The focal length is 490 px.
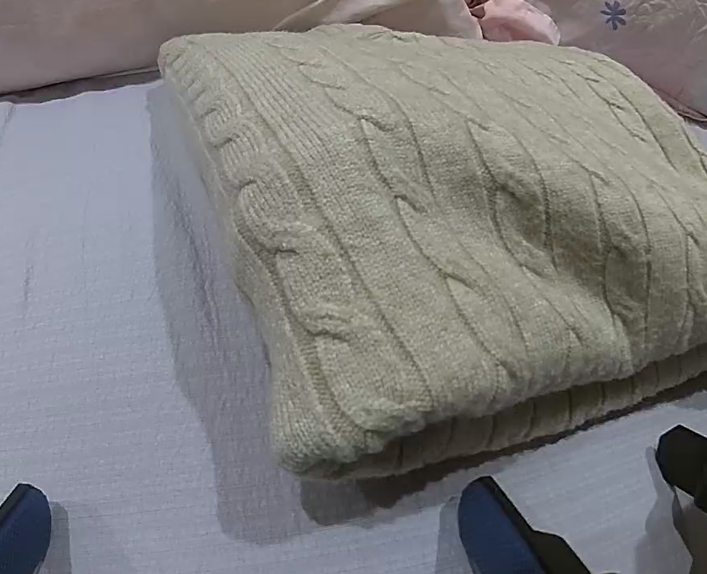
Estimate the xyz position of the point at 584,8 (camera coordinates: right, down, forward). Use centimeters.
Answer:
(17.9, -20.7, 29.5)

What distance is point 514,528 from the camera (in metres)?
0.08

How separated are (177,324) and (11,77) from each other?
0.20 metres

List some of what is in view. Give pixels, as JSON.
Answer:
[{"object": "beige cable-knit sweater", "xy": [490, 243]}]

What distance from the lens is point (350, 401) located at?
82 millimetres

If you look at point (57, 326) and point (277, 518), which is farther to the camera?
point (57, 326)

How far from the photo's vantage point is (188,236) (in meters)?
0.15

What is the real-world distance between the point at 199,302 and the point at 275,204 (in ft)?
0.17

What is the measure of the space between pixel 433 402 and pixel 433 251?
0.03 meters

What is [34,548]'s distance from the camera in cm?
7.6

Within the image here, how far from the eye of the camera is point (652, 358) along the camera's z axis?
12.4 centimetres

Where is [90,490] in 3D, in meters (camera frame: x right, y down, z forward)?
(-0.058, 0.046, 0.093)

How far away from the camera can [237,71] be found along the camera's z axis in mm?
122

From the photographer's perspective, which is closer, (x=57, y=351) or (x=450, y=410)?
(x=450, y=410)

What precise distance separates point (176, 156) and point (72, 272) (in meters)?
0.07

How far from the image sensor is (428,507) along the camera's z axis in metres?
0.11

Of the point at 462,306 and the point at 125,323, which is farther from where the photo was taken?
the point at 125,323

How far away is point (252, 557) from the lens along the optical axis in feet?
0.30
